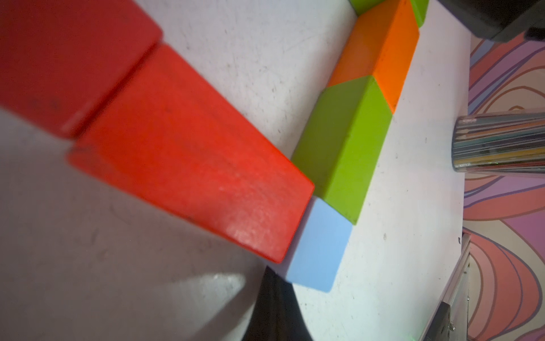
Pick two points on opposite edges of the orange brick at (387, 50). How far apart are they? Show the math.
True size ≈ 3.6 cm
Opposite edges: (350, 35), (411, 60)
Size in pixels = √((411 - 350)² + (60 - 35)²) = 66 px
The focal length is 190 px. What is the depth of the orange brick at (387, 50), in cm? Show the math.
Distance from the camera = focal length · true size / size in pixels = 190 · 3.6 / 66 = 10.4 cm
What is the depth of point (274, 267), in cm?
7.0
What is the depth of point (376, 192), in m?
0.156
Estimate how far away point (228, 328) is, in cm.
8.4
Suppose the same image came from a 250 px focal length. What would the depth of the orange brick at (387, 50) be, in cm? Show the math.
Distance from the camera = focal length · true size / size in pixels = 250 · 3.6 / 66 = 13.6 cm
